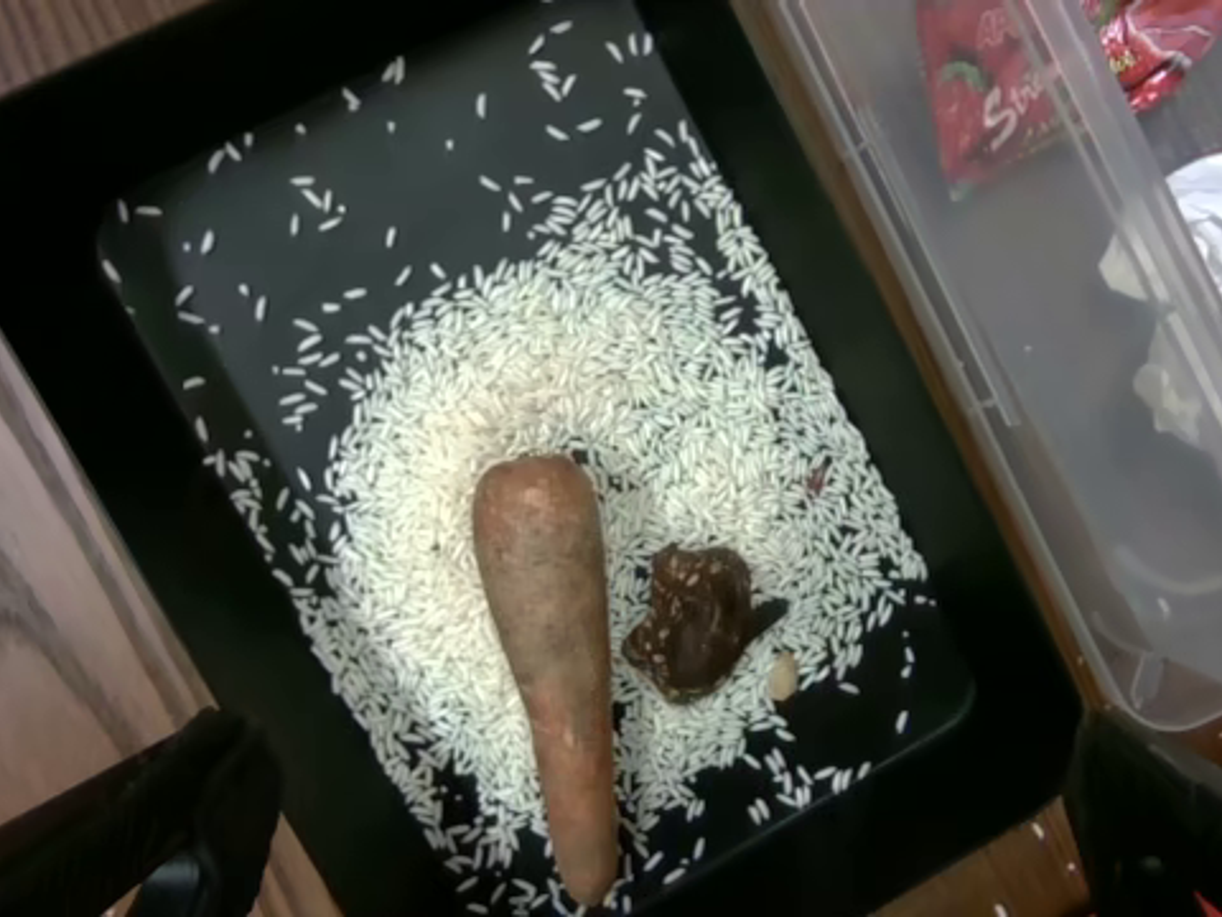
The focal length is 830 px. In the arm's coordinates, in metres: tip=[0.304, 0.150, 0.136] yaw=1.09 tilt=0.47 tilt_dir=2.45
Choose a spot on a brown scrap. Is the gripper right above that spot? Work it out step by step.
Brown scrap: pixel (698, 620)
Where the gripper would land: (617, 578)
Gap right in the picture ≈ 0.022 m
Gap up in the picture ≈ -0.009 m
Picture right, in the arm's axes = (cos(yaw), sin(yaw)) = (cos(1.09), sin(1.09)) = (0.462, 0.887)
Picture up, in the arm's axes = (-sin(yaw), cos(yaw)) = (-0.887, 0.462)
Move = gap right · picture right + gap up · picture up = 0.022 · (0.462, 0.887) + (-0.009) · (-0.887, 0.462) = (0.018, 0.015) m
Target = tip + move = (0.304, 0.150) + (0.018, 0.015) = (0.322, 0.165) m
Distance to move = √(0.018² + 0.015²) = 0.023 m
Lined up (within 0.02 m)? 0.023 ≥ 0.02, so no
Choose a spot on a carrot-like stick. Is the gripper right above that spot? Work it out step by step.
Carrot-like stick: pixel (553, 640)
Where the gripper would land: (617, 578)
Gap right in the picture ≈ -0.016 m
Gap up in the picture ≈ -0.012 m
Picture right, in the arm's axes = (cos(yaw), sin(yaw)) = (cos(1.09), sin(1.09)) = (0.462, 0.887)
Picture up, in the arm's axes = (-sin(yaw), cos(yaw)) = (-0.887, 0.462)
Move = gap right · picture right + gap up · picture up = -0.016 · (0.462, 0.887) + (-0.012) · (-0.887, 0.462) = (0.003, -0.020) m
Target = tip + move = (0.304, 0.150) + (0.003, -0.020) = (0.307, 0.130) m
Distance to move = √(0.003² + (-0.020)²) = 0.02022 m
Lined up (within 0.02 m)? 0.02022 ≥ 0.02, so no
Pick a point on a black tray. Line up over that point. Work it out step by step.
Black tray: pixel (34, 179)
Where the gripper would land: (617, 578)
Gap right in the picture ≈ -0.144 m
Gap up in the picture ≈ 0.101 m
Picture right, in the arm's axes = (cos(yaw), sin(yaw)) = (cos(1.09), sin(1.09)) = (0.462, 0.887)
Picture up, in the arm's axes = (-sin(yaw), cos(yaw)) = (-0.887, 0.462)
Move = gap right · picture right + gap up · picture up = -0.144 · (0.462, 0.887) + 0.101 · (-0.887, 0.462) = (-0.156, -0.081) m
Target = tip + move = (0.304, 0.150) + (-0.156, -0.081) = (0.148, 0.069) m
Distance to move = √((-0.156)² + (-0.081)²) = 0.176 m
Lined up to begin with (within 0.02 m)? 0.176 ≥ 0.02, so no
